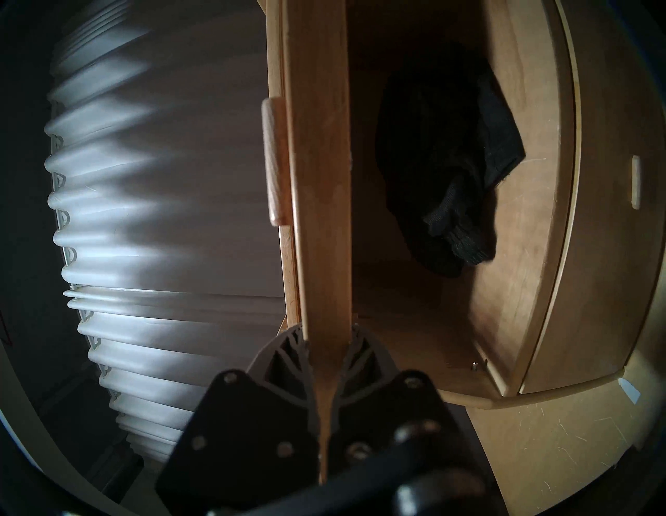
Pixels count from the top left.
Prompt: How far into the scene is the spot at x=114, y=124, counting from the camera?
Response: roughly 1072 mm

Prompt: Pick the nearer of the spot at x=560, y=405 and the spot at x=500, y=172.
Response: the spot at x=500, y=172

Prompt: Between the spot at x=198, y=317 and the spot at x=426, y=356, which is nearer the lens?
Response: the spot at x=426, y=356

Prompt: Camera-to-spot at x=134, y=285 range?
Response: roughly 1228 mm

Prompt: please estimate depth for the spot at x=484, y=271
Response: roughly 238 mm

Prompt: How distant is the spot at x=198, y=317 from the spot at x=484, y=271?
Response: roughly 1306 mm

